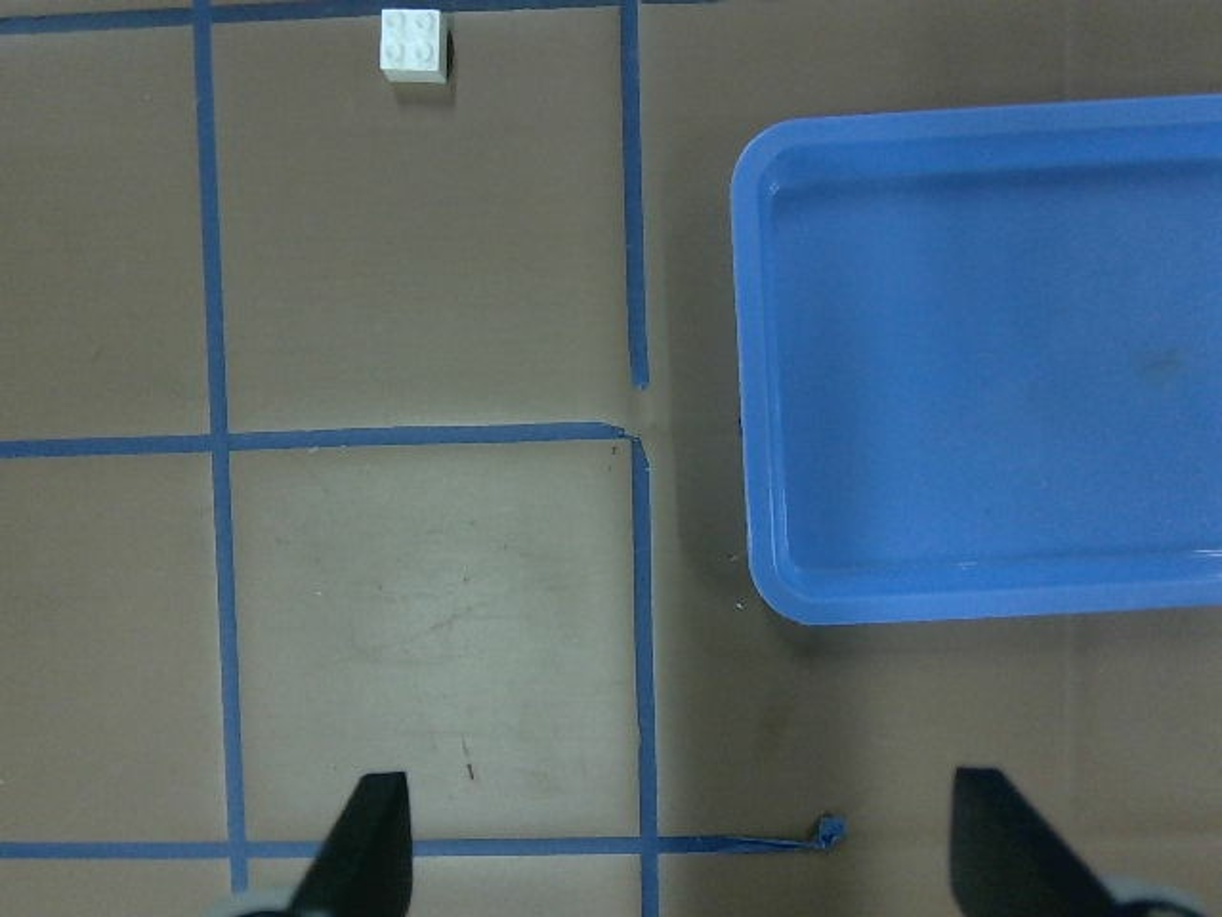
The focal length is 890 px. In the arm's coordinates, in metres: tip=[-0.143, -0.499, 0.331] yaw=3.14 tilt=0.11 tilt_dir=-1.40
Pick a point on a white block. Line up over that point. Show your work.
White block: at (413, 37)
Going straight down, the gripper lands at: (655, 558)
Gap right in the image ≈ -0.124 m
Gap up in the image ≈ 0.286 m
Image right, in the arm's axes = (cos(yaw), sin(yaw)) = (cos(3.14), sin(3.14)) = (-1.000, 0.002)
Image up, in the arm's axes = (-sin(yaw), cos(yaw)) = (-0.002, -1.000)
Move = gap right × image right + gap up × image up = -0.124 × (-1.000, 0.002) + 0.286 × (-0.002, -1.000) = (0.123, -0.286) m
Target = tip + move = (-0.143, -0.499) + (0.123, -0.286) = (-0.020, -0.785) m
Length of the move = √(0.123² + (-0.286)²) = 0.311 m
Lined up already (within 0.02 m)? 0.311 ≥ 0.02, so no
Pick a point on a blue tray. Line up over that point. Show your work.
Blue tray: at (982, 287)
Going straight down, the gripper lands at: (655, 558)
Gap right in the image ≈ 0.184 m
Gap up in the image ≈ 0.147 m
Image right, in the arm's axes = (cos(yaw), sin(yaw)) = (cos(3.14), sin(3.14)) = (-1.000, 0.002)
Image up, in the arm's axes = (-sin(yaw), cos(yaw)) = (-0.002, -1.000)
Move = gap right × image right + gap up × image up = 0.184 × (-1.000, 0.002) + 0.147 × (-0.002, -1.000) = (-0.184, -0.147) m
Target = tip + move = (-0.143, -0.499) + (-0.184, -0.147) = (-0.327, -0.646) m
Length of the move = √((-0.184)² + (-0.147)²) = 0.236 m
Lined up already (within 0.02 m)? 0.236 ≥ 0.02, so no
